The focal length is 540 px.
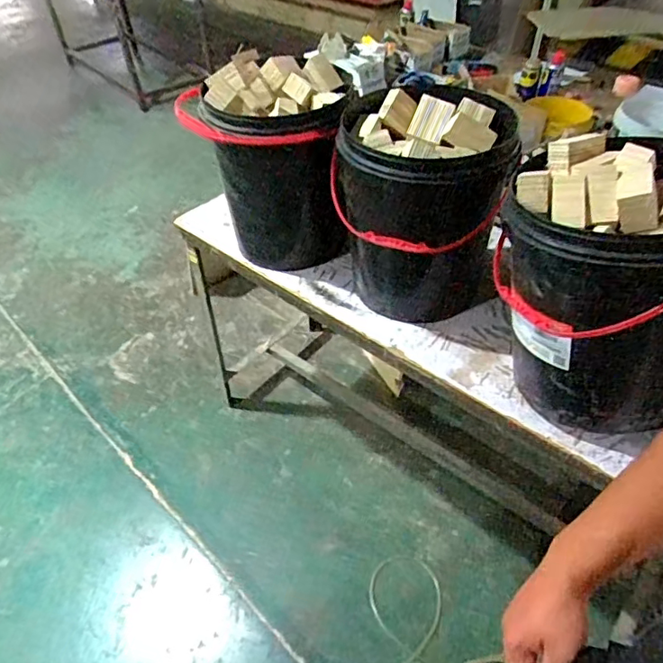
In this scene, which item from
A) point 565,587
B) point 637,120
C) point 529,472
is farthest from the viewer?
point 529,472

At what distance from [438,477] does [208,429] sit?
0.843 m

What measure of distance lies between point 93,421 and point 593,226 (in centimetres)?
187.6

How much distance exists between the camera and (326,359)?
2.184 metres

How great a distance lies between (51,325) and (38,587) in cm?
124.8

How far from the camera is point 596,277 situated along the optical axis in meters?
0.688

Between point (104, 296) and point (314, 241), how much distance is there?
171.2 cm

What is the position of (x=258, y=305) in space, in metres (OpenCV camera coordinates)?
(-0.329, -0.115, 2.401)

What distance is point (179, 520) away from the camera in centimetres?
172.6

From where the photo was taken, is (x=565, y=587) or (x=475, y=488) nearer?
(x=565, y=587)

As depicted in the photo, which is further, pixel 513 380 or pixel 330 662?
pixel 330 662

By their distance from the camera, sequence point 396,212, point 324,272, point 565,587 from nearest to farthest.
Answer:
1. point 565,587
2. point 396,212
3. point 324,272

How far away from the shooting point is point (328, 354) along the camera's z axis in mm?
2196

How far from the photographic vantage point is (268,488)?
5.852ft

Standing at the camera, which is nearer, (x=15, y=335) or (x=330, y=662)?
(x=330, y=662)

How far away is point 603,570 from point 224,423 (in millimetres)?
1595

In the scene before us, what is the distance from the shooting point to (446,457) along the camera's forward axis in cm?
170.1

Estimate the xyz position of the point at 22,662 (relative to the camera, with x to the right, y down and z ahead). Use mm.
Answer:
(-856, 919, 1489)

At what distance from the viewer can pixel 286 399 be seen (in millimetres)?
2021

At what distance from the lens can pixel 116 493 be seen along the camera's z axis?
1814mm

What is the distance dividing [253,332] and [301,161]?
1.355 metres

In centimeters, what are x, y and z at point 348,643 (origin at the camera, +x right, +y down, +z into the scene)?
(4.5, 83.5, 143.5)

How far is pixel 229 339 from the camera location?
91.43 inches
